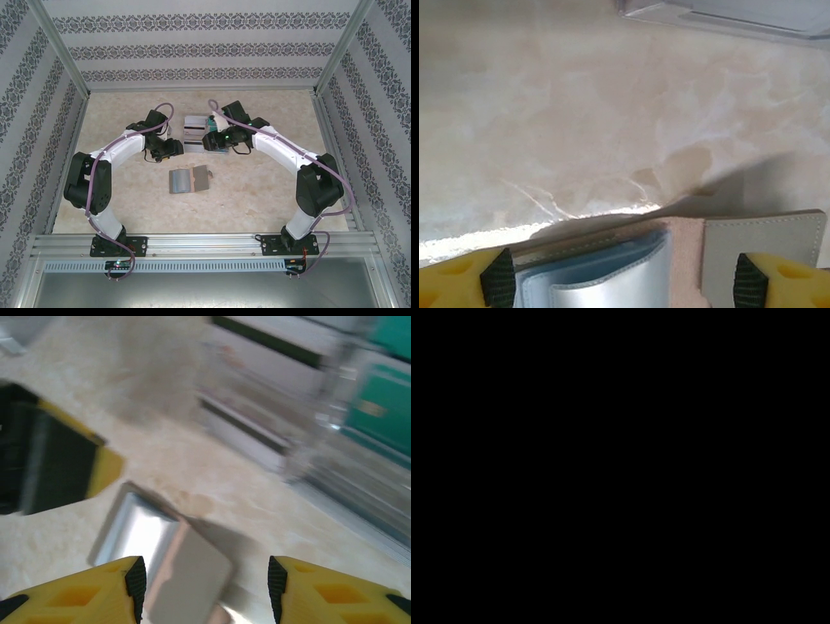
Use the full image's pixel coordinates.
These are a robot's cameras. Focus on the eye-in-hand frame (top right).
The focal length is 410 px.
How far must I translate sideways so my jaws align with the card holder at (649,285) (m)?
right 0.011 m
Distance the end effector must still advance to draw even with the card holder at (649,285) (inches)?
2.3 in
